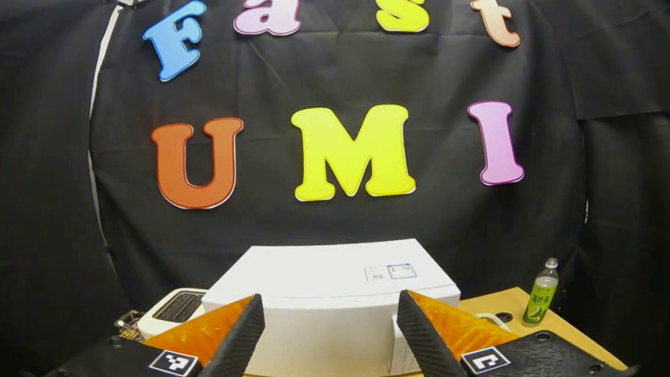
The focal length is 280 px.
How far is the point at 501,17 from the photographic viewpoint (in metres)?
0.68

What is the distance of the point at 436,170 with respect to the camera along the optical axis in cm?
72.3

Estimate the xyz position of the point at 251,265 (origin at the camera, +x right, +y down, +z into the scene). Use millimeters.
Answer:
(-162, 171, 495)

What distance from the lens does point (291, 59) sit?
2.326 feet

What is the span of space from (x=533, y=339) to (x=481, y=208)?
2.427ft

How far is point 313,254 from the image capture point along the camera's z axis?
0.54 meters

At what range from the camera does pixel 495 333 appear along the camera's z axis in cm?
8.8

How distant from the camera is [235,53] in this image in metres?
0.69

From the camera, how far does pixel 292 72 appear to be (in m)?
0.71

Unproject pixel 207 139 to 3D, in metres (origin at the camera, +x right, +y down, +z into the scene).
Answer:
(-0.362, -0.154, 0.700)

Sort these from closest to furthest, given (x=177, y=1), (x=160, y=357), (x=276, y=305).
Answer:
(x=160, y=357), (x=276, y=305), (x=177, y=1)

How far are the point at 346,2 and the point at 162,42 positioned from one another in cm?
64.1

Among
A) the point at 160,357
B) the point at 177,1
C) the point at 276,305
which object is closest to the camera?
the point at 160,357

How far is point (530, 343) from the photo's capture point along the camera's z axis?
6.5 cm

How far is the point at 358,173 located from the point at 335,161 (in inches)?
2.92

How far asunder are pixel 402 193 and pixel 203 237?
0.58 m

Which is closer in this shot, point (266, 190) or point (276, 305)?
point (276, 305)

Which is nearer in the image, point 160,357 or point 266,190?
point 160,357

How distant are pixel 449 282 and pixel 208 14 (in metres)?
1.07

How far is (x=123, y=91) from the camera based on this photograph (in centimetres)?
65.1

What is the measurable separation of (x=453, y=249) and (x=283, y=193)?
1.714ft

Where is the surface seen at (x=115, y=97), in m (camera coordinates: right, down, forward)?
(-0.743, -0.340, 0.646)
